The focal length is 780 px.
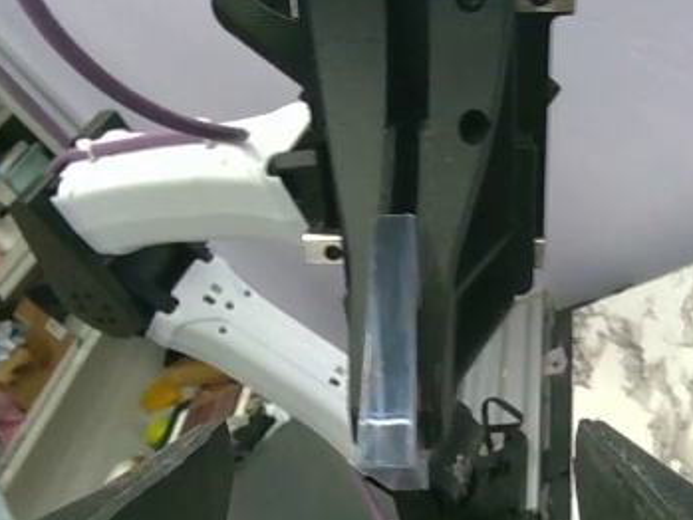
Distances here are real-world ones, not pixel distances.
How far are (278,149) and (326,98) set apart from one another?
0.180 metres

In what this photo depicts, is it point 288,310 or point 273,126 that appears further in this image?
point 288,310

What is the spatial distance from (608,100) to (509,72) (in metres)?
0.525

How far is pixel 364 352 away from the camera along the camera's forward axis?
0.571ft

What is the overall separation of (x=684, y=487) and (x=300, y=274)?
789mm

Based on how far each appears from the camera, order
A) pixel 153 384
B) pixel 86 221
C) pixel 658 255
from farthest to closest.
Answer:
pixel 153 384 → pixel 658 255 → pixel 86 221

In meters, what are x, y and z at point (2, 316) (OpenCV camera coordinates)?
(-1.004, 0.172, 2.395)

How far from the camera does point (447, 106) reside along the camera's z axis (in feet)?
0.662

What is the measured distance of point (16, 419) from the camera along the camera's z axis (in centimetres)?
222.6

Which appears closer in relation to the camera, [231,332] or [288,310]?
[231,332]

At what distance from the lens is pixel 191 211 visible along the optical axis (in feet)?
1.430

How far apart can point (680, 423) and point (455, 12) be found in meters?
0.501

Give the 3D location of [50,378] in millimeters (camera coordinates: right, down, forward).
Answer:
(-876, 357, 2397)

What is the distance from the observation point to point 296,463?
2.975 feet

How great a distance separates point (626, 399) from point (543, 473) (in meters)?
0.098

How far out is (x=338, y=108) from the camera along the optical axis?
0.209 m

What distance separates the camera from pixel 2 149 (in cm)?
269.7

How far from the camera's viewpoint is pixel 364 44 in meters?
0.206

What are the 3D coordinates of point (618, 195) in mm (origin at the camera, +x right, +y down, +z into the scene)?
(264, -63, 740)

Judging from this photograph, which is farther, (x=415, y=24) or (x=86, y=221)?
(x=86, y=221)

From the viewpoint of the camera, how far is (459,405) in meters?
0.593

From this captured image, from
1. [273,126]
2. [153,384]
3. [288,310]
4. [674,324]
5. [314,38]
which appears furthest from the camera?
[153,384]

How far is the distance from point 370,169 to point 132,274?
321 mm
